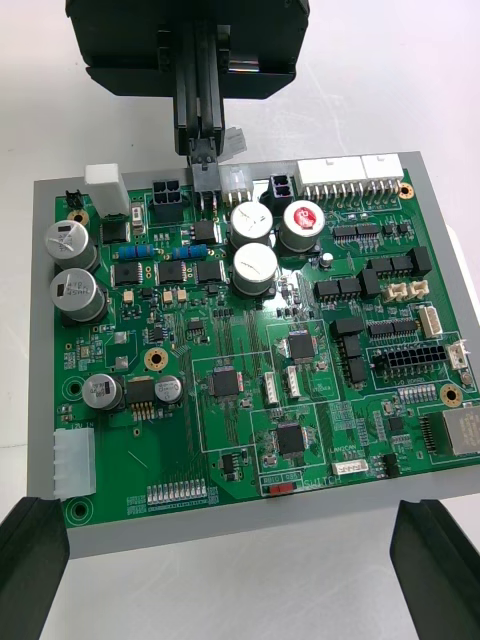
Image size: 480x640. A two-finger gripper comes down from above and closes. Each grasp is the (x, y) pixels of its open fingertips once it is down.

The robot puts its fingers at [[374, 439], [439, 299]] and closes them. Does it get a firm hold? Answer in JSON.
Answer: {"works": false, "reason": "slips"}

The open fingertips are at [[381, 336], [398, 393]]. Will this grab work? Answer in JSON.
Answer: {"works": true}

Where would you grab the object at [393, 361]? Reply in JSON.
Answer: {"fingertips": [[401, 330], [417, 393]]}

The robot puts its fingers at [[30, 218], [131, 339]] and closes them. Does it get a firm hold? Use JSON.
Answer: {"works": true}

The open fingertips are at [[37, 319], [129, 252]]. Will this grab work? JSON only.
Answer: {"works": true}

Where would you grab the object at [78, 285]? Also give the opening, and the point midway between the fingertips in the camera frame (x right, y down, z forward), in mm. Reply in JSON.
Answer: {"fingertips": [[32, 285], [128, 266]], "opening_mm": 40, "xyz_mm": [-64, -19, 164]}

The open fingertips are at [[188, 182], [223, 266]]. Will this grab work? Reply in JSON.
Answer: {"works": false, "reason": "misses"}

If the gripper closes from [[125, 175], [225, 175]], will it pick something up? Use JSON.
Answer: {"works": false, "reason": "finger_hits_object"}

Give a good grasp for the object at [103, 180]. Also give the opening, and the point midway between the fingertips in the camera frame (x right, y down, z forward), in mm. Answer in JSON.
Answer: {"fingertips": [[65, 211], [155, 188]], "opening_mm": 40, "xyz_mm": [-55, -54, 173]}

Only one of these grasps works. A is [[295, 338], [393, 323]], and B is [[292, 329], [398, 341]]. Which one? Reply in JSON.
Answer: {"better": "A", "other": "blocked"}

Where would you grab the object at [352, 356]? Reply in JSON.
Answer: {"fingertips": [[290, 337], [397, 325]]}

